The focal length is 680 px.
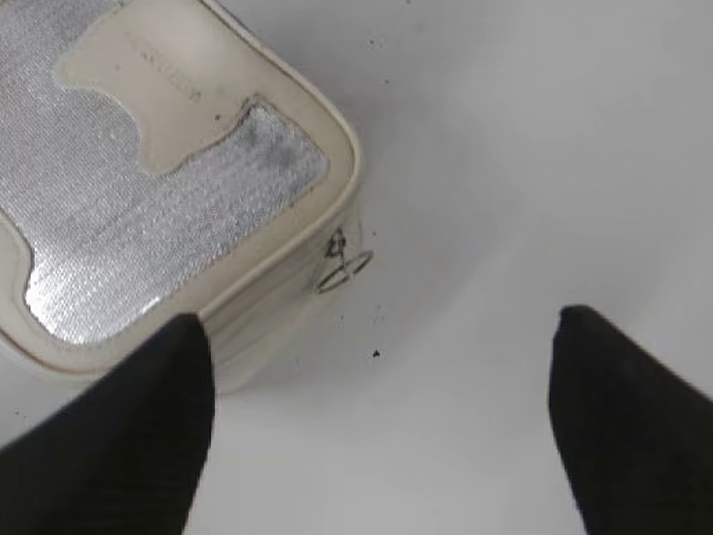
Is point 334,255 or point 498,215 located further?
point 498,215

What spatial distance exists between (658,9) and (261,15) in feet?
0.779

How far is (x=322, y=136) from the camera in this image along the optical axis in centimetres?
25.2

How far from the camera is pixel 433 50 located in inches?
15.53

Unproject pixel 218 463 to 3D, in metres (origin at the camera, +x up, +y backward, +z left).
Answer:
(-0.097, -0.351, 0.068)

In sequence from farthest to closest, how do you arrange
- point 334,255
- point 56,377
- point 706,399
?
point 334,255 → point 56,377 → point 706,399

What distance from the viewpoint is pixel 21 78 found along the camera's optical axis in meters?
0.260

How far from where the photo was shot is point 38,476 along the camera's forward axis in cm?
7.5

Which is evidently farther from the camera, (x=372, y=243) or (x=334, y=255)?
(x=372, y=243)

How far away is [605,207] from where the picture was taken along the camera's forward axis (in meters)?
0.367

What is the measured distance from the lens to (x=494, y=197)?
0.372 metres

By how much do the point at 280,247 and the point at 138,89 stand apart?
8.3cm

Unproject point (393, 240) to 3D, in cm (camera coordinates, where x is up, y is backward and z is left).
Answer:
(1.5, -37.1, -2.0)

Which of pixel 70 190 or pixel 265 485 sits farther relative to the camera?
pixel 265 485

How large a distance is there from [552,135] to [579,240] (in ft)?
0.206

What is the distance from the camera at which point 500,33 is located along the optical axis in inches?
15.52

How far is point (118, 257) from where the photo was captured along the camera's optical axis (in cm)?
23.8

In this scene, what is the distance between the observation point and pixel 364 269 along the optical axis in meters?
0.368

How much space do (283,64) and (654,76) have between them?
9.39 inches

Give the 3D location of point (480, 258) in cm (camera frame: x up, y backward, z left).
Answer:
(0.5, -36.5, -6.7)

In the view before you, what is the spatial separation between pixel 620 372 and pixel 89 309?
18.8 cm

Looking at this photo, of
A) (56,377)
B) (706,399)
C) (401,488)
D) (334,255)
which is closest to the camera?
(706,399)

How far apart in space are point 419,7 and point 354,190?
202mm
